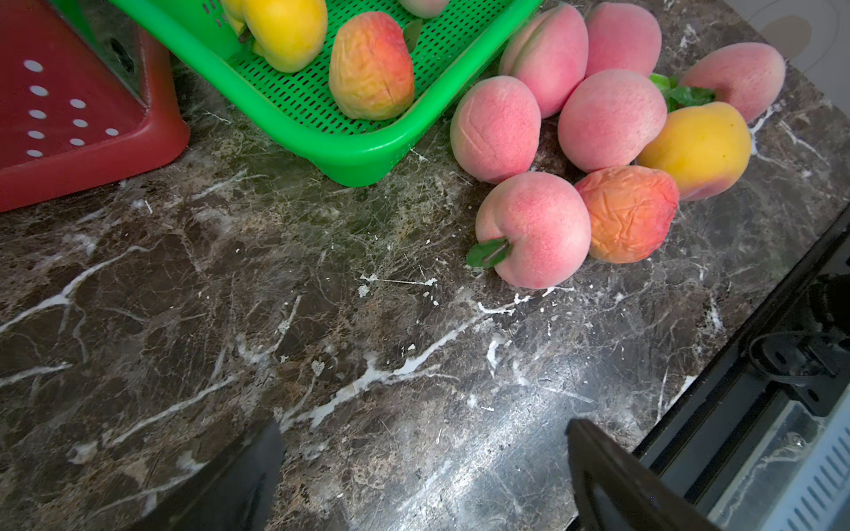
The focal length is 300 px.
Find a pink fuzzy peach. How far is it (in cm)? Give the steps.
Pixel: (497, 115)
Edge pixels: (452, 148), (539, 110)
Size in pixels = √((539 − 452)² + (148 − 110)²) = 95 px
Physical size ≈ 7.2 cm
Distance = focal length × physical size ÷ size in pixels = 300 × 7.2 ÷ 95 = 22.7 cm
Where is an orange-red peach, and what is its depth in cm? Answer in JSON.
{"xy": [630, 196], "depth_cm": 22.0}
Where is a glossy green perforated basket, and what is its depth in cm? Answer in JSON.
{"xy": [355, 150], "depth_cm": 16.5}
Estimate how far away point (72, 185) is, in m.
0.218
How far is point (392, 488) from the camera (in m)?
0.208
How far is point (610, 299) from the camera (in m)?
0.268
